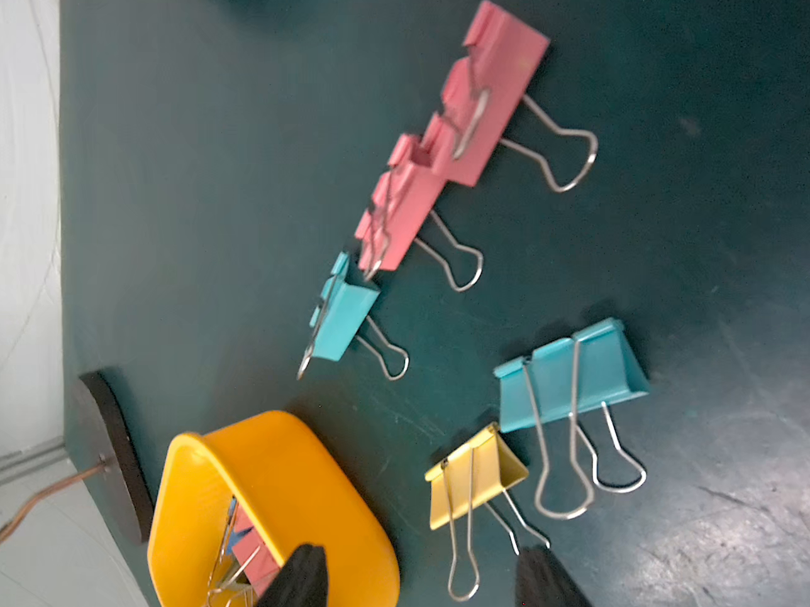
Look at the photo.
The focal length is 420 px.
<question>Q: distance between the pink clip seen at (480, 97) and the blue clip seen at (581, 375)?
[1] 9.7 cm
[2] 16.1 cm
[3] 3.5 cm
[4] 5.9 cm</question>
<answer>[1] 9.7 cm</answer>
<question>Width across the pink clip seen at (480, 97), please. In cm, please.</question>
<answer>2.7 cm.</answer>
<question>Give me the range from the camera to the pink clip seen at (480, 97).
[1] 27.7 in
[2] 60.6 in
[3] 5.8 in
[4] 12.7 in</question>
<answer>[3] 5.8 in</answer>
